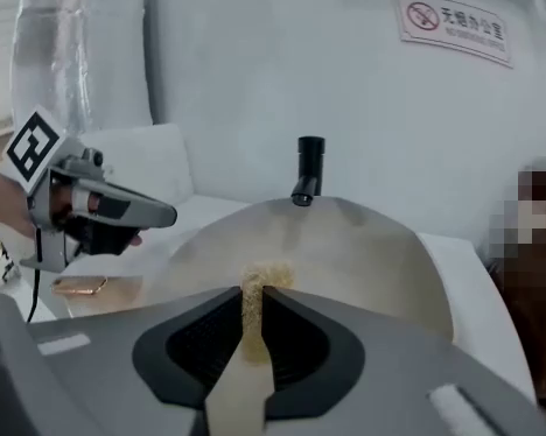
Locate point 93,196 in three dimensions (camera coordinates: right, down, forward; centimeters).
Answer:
(-15.4, -1.5, 10.8)

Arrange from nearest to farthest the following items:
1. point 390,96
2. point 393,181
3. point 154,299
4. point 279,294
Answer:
point 279,294, point 154,299, point 390,96, point 393,181

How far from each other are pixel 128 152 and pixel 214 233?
311mm

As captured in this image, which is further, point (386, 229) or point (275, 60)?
point (275, 60)

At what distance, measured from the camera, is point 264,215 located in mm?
302

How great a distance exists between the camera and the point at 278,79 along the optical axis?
308mm

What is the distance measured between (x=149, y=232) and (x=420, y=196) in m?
0.581

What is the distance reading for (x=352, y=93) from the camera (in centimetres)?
27.2

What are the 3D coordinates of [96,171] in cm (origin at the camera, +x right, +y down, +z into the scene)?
(-19.1, -4.6, 13.3)

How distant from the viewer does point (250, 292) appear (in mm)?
112

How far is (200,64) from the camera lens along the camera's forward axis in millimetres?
342

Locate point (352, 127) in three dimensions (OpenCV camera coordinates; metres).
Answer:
(0.157, -0.171, 0.301)

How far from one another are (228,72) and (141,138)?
0.271m

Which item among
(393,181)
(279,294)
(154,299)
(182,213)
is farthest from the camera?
(182,213)

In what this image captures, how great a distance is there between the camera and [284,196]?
1.385 feet

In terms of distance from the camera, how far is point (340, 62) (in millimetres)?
252

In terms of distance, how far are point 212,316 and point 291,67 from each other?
0.418m

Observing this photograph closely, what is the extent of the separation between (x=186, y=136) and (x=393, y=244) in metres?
0.550

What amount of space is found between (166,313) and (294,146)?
368 mm

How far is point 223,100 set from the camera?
1.212ft

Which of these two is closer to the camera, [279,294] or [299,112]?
[279,294]

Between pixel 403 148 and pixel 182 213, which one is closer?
pixel 403 148

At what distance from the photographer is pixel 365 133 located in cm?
29.7
